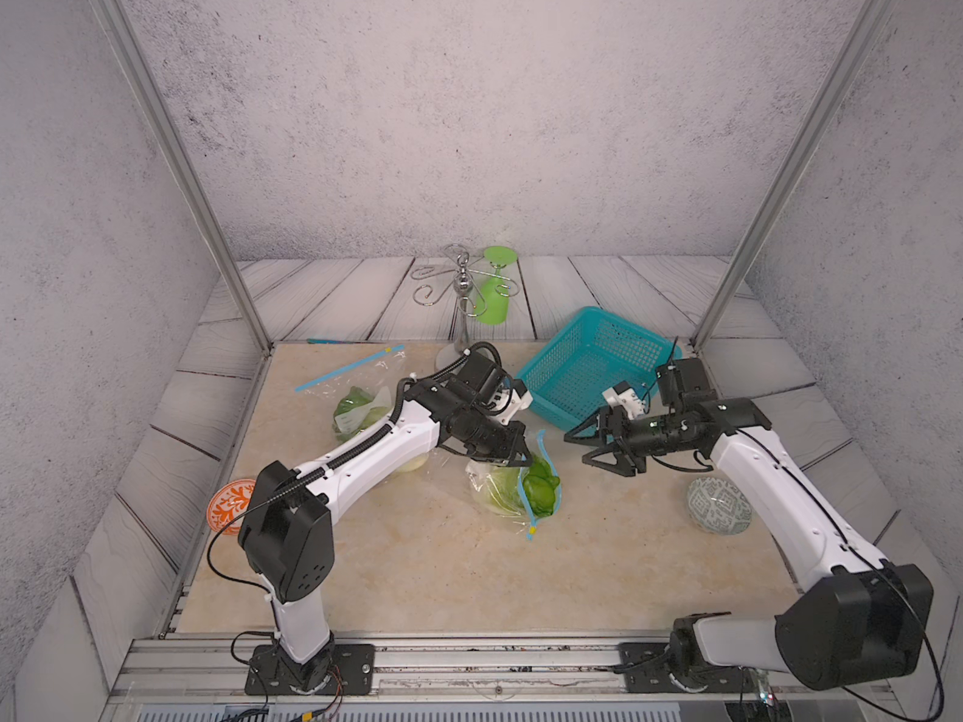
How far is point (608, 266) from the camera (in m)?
1.107
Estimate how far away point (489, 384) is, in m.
0.672
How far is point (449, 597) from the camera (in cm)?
82.0
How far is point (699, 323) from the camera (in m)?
1.227
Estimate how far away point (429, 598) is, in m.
0.822
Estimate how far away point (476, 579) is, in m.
0.846
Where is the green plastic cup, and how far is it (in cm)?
(494, 300), 109.3 cm
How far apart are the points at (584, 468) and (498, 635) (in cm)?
37.6
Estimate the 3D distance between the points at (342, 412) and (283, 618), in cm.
47.2
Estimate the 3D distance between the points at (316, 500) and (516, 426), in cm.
34.5
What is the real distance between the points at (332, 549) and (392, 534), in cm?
42.9
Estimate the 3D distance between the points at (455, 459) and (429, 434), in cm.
45.5
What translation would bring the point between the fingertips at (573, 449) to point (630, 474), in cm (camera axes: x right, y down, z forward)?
7.9, 3.3, -4.2
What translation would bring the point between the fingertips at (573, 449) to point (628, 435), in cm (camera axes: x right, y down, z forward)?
6.2, -3.3, -8.0
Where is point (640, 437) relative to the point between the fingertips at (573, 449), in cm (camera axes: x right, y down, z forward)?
7.6, -3.1, -8.9
